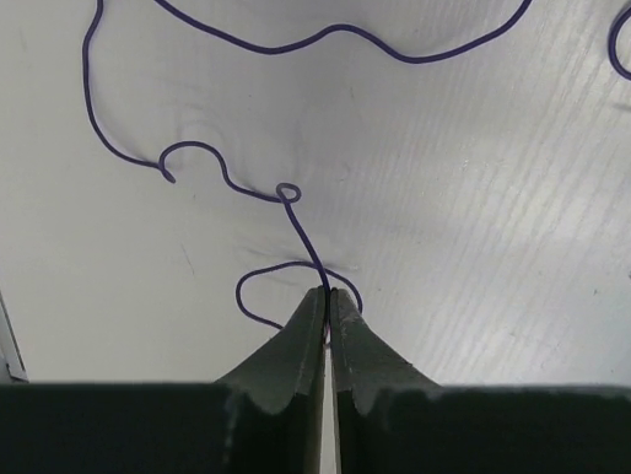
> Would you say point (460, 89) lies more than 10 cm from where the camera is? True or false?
true
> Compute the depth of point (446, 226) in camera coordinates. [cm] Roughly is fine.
approx. 18 cm
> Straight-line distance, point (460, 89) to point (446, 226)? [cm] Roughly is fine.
approx. 5 cm
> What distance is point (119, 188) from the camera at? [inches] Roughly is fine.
approx. 8 in
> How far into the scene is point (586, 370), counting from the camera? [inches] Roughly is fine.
approx. 8 in
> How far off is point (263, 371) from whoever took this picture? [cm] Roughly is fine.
approx. 8 cm
